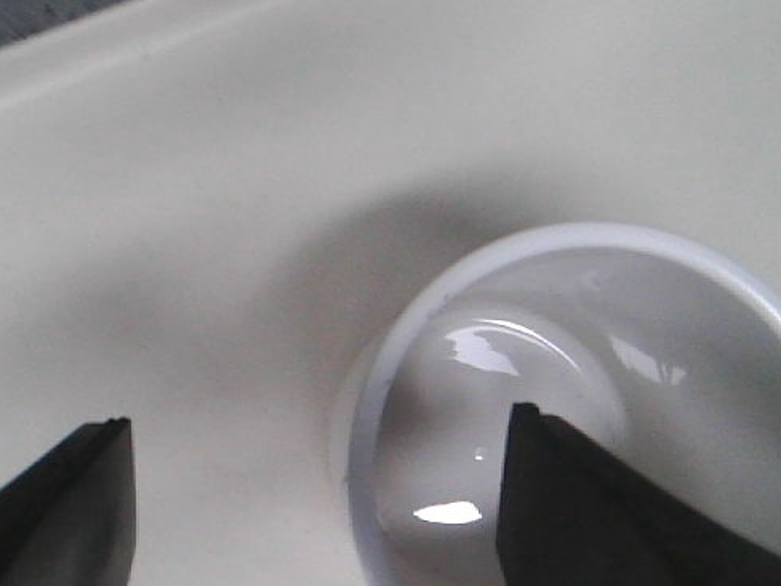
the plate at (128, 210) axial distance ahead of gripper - 0.119 m
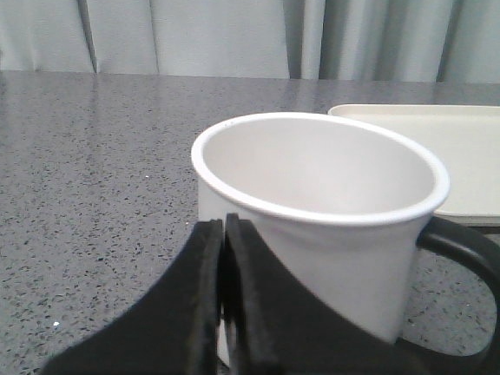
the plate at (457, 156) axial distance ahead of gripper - 0.248 m
